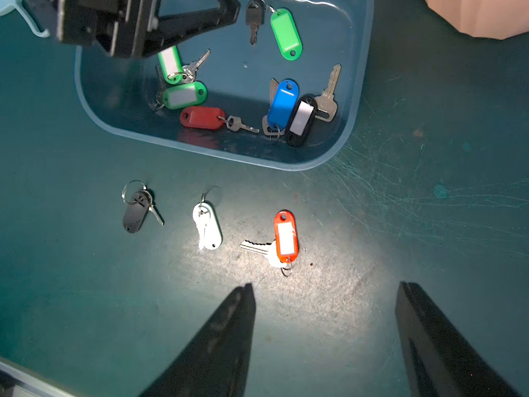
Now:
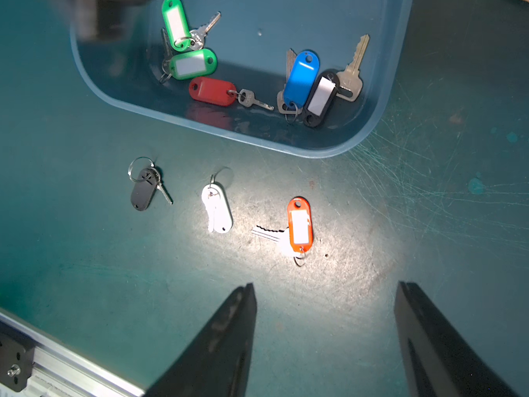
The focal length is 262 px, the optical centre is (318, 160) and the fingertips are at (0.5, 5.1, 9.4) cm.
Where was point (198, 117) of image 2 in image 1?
[190, 141]
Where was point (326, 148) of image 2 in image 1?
[306, 161]
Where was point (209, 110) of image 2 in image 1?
[199, 134]
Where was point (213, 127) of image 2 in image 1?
[204, 148]
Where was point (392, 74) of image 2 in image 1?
[358, 94]
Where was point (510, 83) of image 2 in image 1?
[461, 101]
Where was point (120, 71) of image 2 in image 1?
[117, 102]
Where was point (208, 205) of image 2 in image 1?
[199, 223]
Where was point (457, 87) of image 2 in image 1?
[418, 106]
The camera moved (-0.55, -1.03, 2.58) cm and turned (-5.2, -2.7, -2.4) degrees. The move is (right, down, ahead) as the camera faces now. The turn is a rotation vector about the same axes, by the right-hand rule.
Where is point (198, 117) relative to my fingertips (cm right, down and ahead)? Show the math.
Match in image 1: (190, 141)
Lens distortion: small
Without the rotation = (190, 141) rotated by (5.2, 2.7, 2.4) degrees = (205, 112)
Shift in x = 205 - 198 = 7 px, too small to triangulate
Depth by eye ≈ 20.2 cm
Right of the camera ≈ -9.2 cm
Down from the camera ≈ -3.1 cm
From the fingertips = (right, down, depth) - fingertips = (-9.2, -3.1, 20.2) - (0.5, 5.1, 9.4) = (-9.7, -8.2, 10.8) cm
Between the fingers? no
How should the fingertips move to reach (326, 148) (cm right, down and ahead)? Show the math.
Match in image 1: (306, 161)
Lens distortion: small, but non-square pixels can throw off triangulation
Depth by eye ≈ 17.5 cm
Right of the camera = (x - centre x) × depth / focal length = (326 - 318) × 17.5 / 262 = 0.5 cm
Down from the camera = (y - centre y) × depth / focal length = (148 - 160) × 17.5 / 262 = -0.8 cm
From the fingertips = (right, down, depth) - fingertips = (0.5, -0.8, 17.5) - (0.5, 5.1, 9.4) = (0.0, -5.9, 8.1) cm
Between the fingers? no
